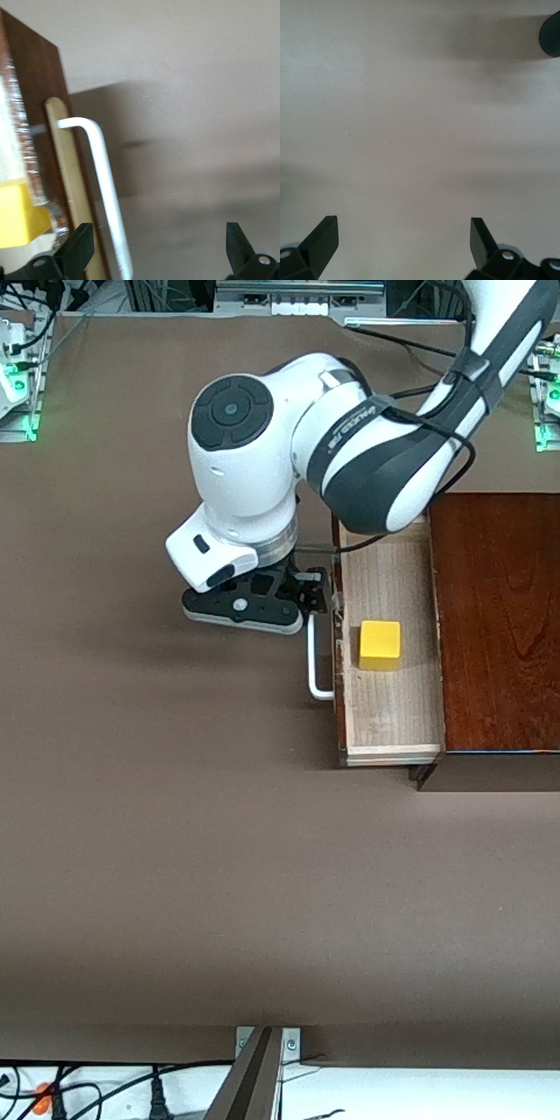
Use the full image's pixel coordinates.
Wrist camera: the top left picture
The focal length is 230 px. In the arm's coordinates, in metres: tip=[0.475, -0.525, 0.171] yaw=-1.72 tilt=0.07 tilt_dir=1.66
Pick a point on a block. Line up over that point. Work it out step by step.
Block: pixel (8, 212)
Spot straight below the gripper: (175, 171)
Error right in the picture ≈ -0.123 m
Error up in the picture ≈ 0.007 m (as if seen from straight overhead; perspective puts the point's pixel below the landing spot)
Picture right, in the arm's axes = (cos(yaw), sin(yaw)) = (cos(-1.72), sin(-1.72)) = (-0.149, -0.989)
Picture up, in the arm's axes = (-sin(yaw), cos(yaw)) = (0.989, -0.149)
Move = error right × picture right + error up × picture up = -0.123 × (-0.149, -0.989) + 0.007 × (0.989, -0.149) = (0.025, 0.121) m
Target = tip + move = (0.475, -0.525) + (0.025, 0.121) = (0.500, -0.404) m
Distance to move = √(0.025² + 0.121²) = 0.124 m
Lined up before the move (within 0.02 m)? 0.124 ≥ 0.02, so no
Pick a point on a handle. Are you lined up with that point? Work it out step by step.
Handle: pixel (104, 186)
Spot straight below the gripper: (175, 171)
Error right in the picture ≈ -0.047 m
Error up in the picture ≈ 0.024 m (as if seen from straight overhead; perspective puts the point's pixel below the landing spot)
Picture right, in the arm's axes = (cos(yaw), sin(yaw)) = (cos(-1.72), sin(-1.72)) = (-0.149, -0.989)
Picture up, in the arm's axes = (-sin(yaw), cos(yaw)) = (0.989, -0.149)
Move = error right × picture right + error up × picture up = -0.047 × (-0.149, -0.989) + 0.024 × (0.989, -0.149) = (0.031, 0.043) m
Target = tip + move = (0.475, -0.525) + (0.031, 0.043) = (0.506, -0.482) m
Distance to move = √(0.031² + 0.043²) = 0.053 m
Lined up (within 0.02 m)? 0.053 ≥ 0.02, so no
